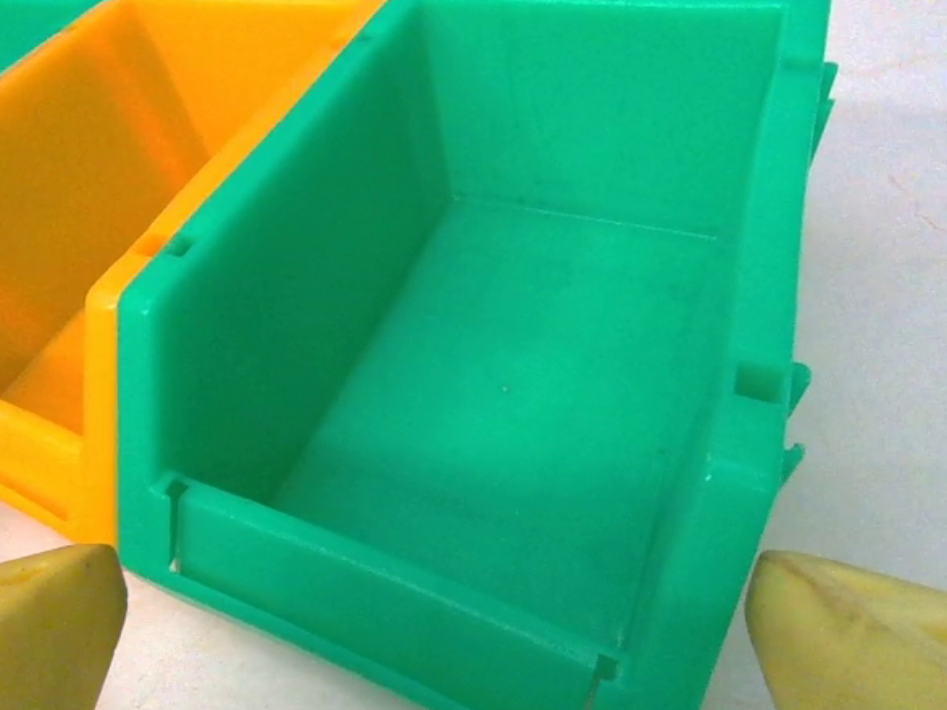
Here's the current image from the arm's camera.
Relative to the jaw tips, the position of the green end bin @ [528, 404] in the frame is higher.
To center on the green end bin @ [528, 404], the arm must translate right.
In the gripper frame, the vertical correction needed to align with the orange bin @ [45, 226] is 0.01 m up.
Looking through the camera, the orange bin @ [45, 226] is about 0.23 m away.
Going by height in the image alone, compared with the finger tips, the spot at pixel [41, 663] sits lower.
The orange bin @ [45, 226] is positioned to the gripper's left.
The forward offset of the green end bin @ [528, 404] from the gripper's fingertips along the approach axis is 0.09 m.
